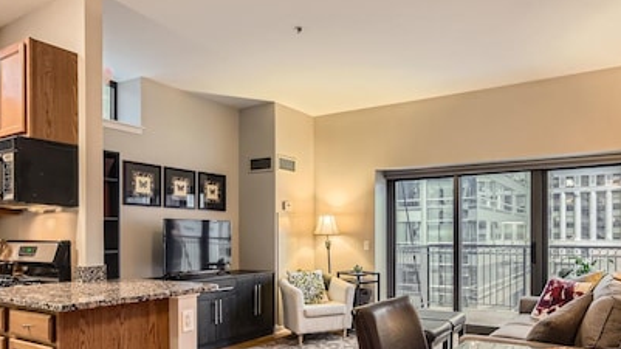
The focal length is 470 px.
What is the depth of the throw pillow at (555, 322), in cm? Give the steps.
Endpoints: (526, 337), (592, 299)
Actual span ≈ 42.2 cm
Apparent span = √((592 - 526)² + (337 - 299)²) = 76 px
Distance = focal length · actual span / apparent span = 470 · 42.2 / 76 = 261.0 cm
